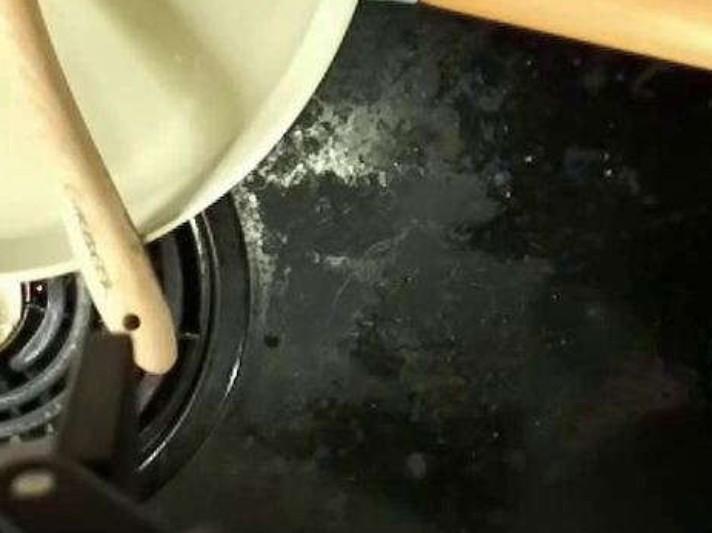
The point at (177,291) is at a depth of 0.45 m.
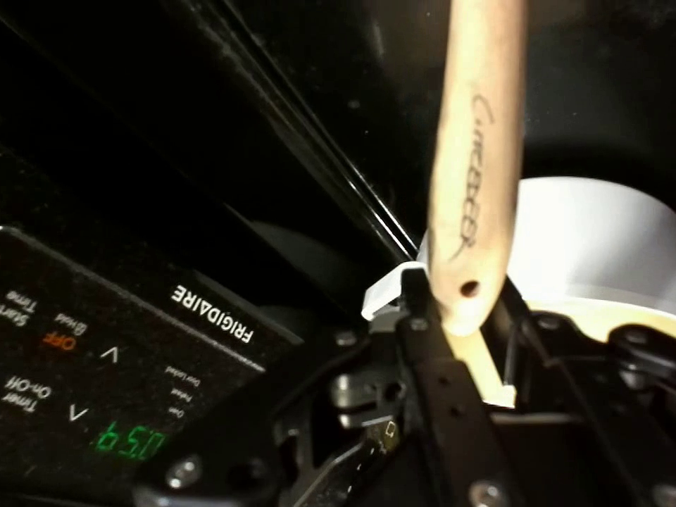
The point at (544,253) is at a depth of 0.33 m.
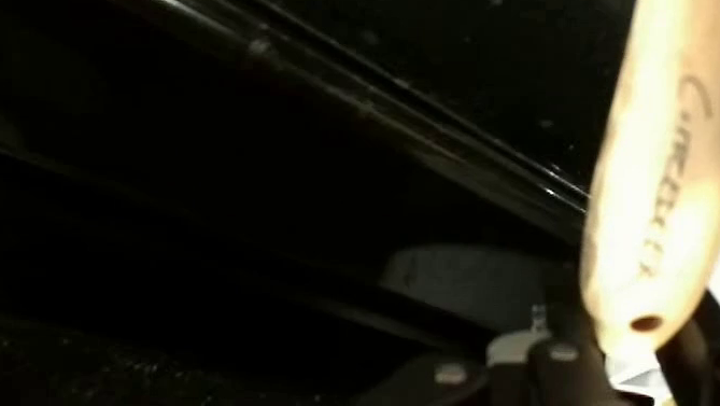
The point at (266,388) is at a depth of 0.32 m.
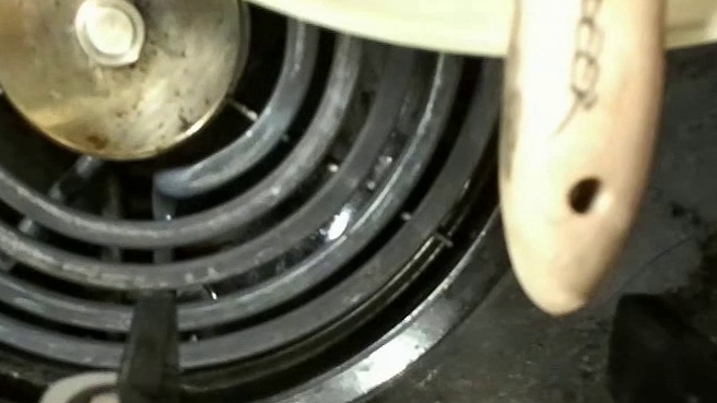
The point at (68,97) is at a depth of 0.18 m.
